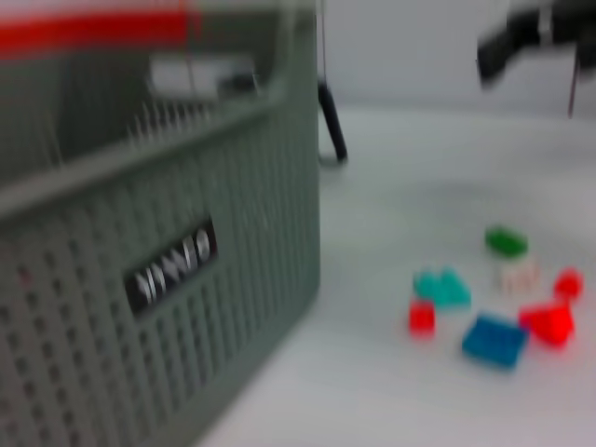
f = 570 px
Query: Compare the true physical dimensions of the small red block located at x=421, y=309 and the green block located at x=506, y=242. Which is smaller?
Result: small red block
Query: To reach the small red block located at x=421, y=309, which vertical direction in the picture must the grey perforated storage bin located at x=214, y=185 travel?
Result: down
Query: Please say which way the green block located at x=506, y=242 must be moved horizontally for it to be centred in this photo.
Result: left
Query: Imagine someone sliding the grey perforated storage bin located at x=214, y=185 over to the small red block located at x=421, y=309. Right or left, in the image?
Result: right
